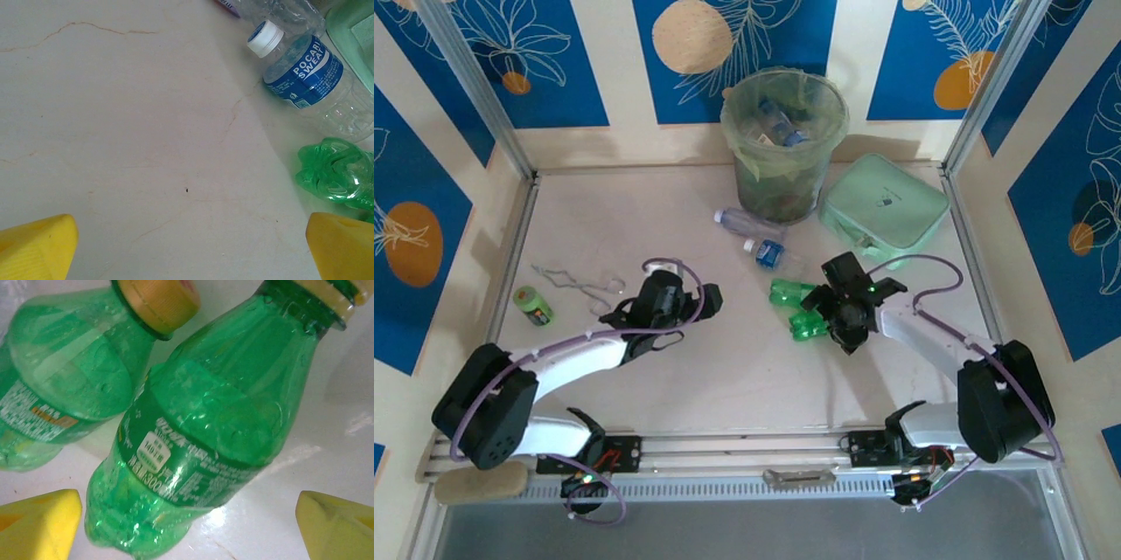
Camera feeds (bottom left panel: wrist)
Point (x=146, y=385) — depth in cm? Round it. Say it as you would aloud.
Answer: eight centimetres
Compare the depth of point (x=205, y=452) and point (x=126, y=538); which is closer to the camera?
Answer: point (x=205, y=452)
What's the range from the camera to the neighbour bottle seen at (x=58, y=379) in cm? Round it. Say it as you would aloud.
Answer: nine centimetres
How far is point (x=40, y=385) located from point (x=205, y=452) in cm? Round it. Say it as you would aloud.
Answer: seven centimetres
